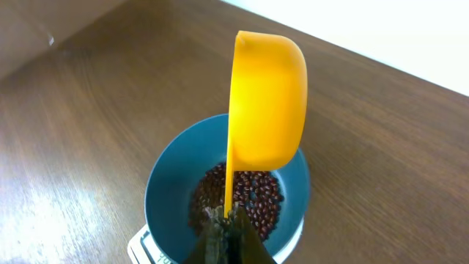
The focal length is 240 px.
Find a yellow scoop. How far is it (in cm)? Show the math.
Pixel: (269, 80)
Opposite edges: (228, 123), (301, 129)
Apparent span = √((301 - 228)² + (129 - 123)²) = 73 px
Real span ≈ 3.1 cm
Depth = focal length × real span / apparent span = 240 × 3.1 / 73 = 10.2 cm
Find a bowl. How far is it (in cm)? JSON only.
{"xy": [194, 152], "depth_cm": 30.7}
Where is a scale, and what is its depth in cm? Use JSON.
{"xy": [145, 254], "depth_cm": 30.2}
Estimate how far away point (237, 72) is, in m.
0.096
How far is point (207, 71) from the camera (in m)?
0.500
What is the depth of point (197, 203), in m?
0.297
